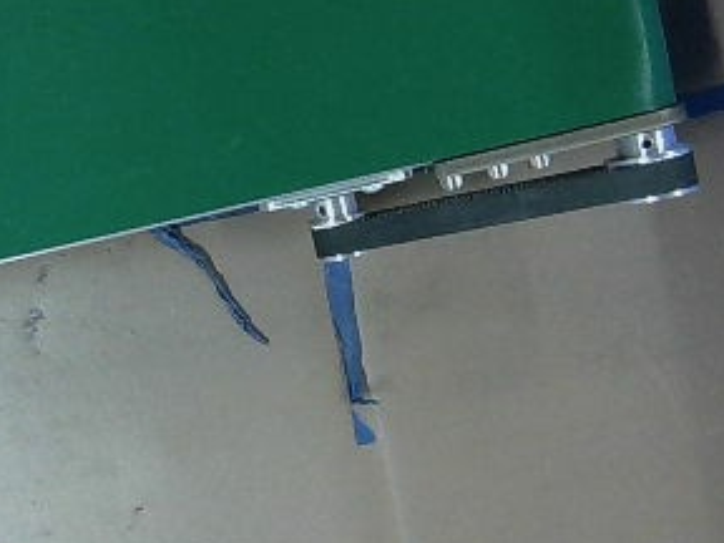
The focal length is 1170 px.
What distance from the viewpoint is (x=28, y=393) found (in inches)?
17.51

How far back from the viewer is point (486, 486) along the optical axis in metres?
0.463

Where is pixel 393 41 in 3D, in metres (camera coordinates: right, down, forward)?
(0.010, -0.072, 0.367)

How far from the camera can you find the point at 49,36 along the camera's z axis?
0.360 metres

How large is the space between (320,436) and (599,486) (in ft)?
0.359

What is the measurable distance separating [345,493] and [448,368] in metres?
0.063

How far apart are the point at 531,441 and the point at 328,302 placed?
9.5 cm

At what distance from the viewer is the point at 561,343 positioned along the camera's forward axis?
1.501ft

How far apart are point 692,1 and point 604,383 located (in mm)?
146

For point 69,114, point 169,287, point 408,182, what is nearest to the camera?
point 69,114

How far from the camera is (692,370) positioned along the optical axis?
462 mm

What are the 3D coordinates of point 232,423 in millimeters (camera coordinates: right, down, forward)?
(-50, 59, 452)

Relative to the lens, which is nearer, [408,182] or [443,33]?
[443,33]

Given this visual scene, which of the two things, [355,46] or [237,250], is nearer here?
[355,46]

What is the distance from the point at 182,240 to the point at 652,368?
186 mm

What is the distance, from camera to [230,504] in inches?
17.96

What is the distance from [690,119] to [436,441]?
0.154 m

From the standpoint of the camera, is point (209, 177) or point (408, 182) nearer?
point (209, 177)

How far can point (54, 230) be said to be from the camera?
0.365 meters

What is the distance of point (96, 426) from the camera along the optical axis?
44.8cm

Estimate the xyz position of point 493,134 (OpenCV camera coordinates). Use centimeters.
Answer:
(4.1, -4.3, 37.0)

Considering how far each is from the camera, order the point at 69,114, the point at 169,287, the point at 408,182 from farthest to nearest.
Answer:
the point at 169,287, the point at 408,182, the point at 69,114

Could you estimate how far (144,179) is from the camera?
366 millimetres
